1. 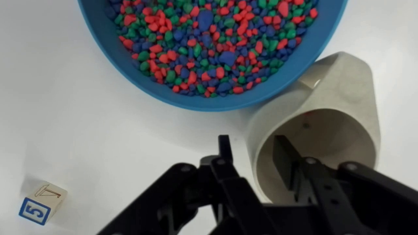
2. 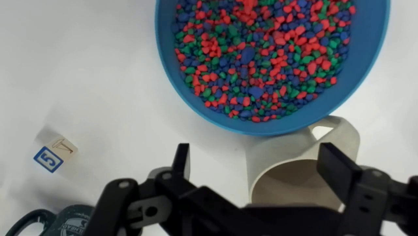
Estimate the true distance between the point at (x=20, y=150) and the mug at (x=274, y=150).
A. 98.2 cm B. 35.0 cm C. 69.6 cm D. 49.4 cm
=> B.
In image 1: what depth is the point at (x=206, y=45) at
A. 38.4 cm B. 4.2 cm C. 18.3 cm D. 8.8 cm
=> C.
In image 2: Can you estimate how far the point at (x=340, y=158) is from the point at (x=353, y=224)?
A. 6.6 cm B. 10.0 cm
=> A.
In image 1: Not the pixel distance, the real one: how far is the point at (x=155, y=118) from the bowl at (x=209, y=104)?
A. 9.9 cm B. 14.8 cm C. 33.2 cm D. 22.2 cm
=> A.
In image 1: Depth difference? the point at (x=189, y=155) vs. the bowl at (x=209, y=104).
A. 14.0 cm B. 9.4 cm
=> B.
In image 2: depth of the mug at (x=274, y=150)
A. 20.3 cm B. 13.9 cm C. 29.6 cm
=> A.
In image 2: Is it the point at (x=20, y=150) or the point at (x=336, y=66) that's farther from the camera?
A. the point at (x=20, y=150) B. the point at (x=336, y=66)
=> A.
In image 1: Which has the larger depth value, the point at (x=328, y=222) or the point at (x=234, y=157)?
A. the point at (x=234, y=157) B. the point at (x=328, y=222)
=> A.
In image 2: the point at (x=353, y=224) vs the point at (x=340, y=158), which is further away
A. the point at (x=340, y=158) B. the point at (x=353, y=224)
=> A.
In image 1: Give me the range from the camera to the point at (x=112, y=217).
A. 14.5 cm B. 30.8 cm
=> B.
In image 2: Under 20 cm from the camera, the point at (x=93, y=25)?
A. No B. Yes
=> A.
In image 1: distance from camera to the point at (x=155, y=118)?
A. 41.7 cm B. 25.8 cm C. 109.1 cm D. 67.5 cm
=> B.
